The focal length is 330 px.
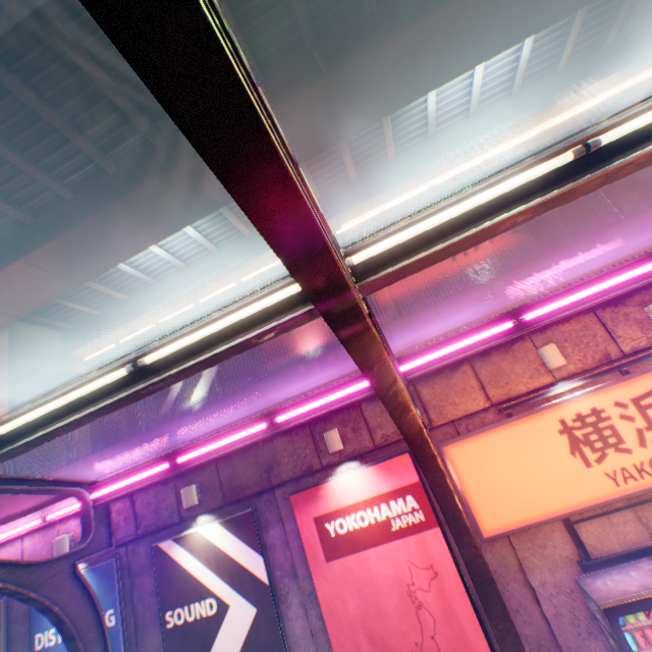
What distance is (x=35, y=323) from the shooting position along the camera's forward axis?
16.0 m

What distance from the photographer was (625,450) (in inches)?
208

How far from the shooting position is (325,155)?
1294 centimetres

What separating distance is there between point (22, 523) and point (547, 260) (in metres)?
14.1

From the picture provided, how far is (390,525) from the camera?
6109 millimetres

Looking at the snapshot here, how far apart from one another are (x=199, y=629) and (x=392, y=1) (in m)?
15.6

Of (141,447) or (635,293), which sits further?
(141,447)

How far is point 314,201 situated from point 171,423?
7.64 metres

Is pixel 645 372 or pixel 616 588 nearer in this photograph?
pixel 616 588

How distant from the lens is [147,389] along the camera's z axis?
3750mm

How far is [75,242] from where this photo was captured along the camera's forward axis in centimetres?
1068

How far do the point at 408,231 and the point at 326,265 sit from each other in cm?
144

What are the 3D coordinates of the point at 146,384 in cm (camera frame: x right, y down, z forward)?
(-201, 65, 364)

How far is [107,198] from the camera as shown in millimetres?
10102

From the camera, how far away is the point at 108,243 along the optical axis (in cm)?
1117

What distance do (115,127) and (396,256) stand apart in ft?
35.0

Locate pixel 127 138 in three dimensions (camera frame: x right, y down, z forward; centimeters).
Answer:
(-604, -573, 993)

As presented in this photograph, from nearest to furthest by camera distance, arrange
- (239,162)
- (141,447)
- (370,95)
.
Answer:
1. (239,162)
2. (141,447)
3. (370,95)

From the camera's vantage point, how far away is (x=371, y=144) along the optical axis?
42.8ft

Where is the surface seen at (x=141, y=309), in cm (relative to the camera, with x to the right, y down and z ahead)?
(-895, -81, 1578)

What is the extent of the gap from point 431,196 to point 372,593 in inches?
577

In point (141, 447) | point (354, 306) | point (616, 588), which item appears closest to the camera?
point (354, 306)

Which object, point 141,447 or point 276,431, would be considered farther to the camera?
point 141,447
